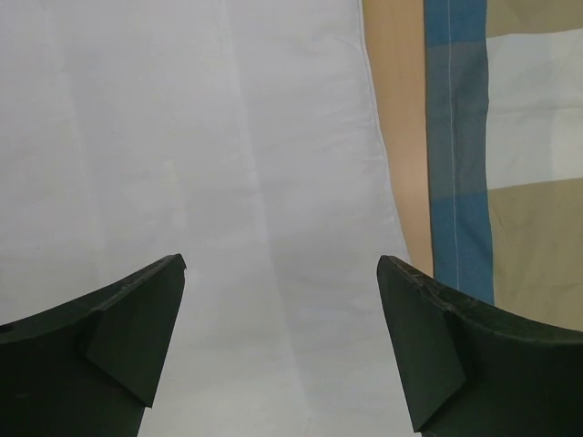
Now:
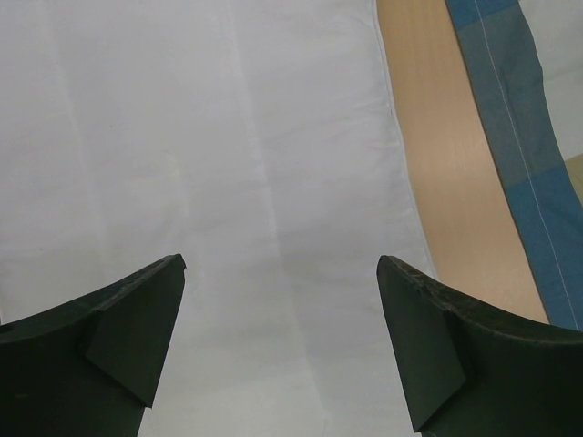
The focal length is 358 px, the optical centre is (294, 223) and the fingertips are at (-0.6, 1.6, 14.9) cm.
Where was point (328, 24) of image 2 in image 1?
[320, 45]
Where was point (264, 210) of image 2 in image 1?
[256, 216]
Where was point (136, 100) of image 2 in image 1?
[134, 109]
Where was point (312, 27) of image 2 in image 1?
[305, 48]
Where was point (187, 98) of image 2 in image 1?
[185, 108]
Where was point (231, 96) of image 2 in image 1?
[227, 108]
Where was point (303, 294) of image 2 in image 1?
[293, 297]
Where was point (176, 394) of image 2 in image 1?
[166, 395]
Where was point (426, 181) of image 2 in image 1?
[407, 193]
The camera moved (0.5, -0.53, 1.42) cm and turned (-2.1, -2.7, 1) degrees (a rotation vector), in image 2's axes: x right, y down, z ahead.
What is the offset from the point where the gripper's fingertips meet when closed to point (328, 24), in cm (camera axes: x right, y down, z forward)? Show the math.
Match in image 1: (320, 45)
Lens distortion: small
With the camera's turn undone = (320, 45) rotated by (2.1, 2.7, -1) degrees = (334, 27)
Parallax in x = 334 - 328 = 6 px, too small to triangulate
Depth by eye ≈ 24.5 cm
Right of the camera ≈ 2.4 cm
Down from the camera ≈ -13.8 cm
From the fingertips = (right, down, depth) - fingertips = (2.4, -13.8, 24.5) - (-0.6, 1.6, 14.9) = (3.0, -15.4, 9.6) cm
Between the fingers? no
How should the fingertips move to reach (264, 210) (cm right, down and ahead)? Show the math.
Match in image 1: (256, 216)
Lens distortion: small
With the camera's turn undone = (256, 216) rotated by (2.1, 2.7, -1) degrees = (273, 203)
Parallax in x = 273 - 264 = 9 px, too small to triangulate
Depth by eye ≈ 24.9 cm
Right of the camera = (x - centre x) × depth / focal length = (264 - 294) × 24.9 / 358 = -2.1 cm
Down from the camera = (y - centre y) × depth / focal length = (210 - 223) × 24.9 / 358 = -0.9 cm
From the fingertips = (right, down, depth) - fingertips = (-2.1, -0.9, 24.9) - (-0.6, 1.6, 14.9) = (-1.5, -2.5, 10.0) cm
Between the fingers? no
